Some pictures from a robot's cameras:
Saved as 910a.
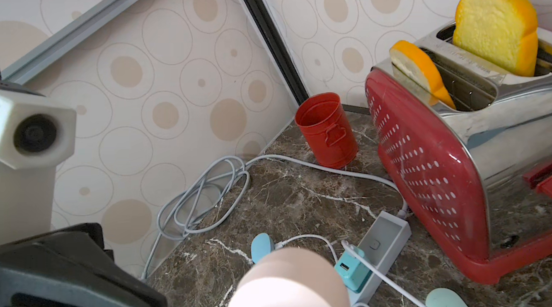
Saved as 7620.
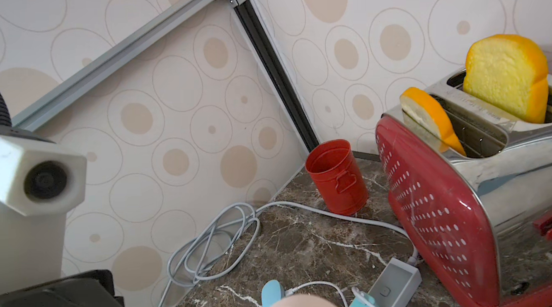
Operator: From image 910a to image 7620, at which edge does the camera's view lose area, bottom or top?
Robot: bottom
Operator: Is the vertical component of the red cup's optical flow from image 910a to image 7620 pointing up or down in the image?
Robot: down
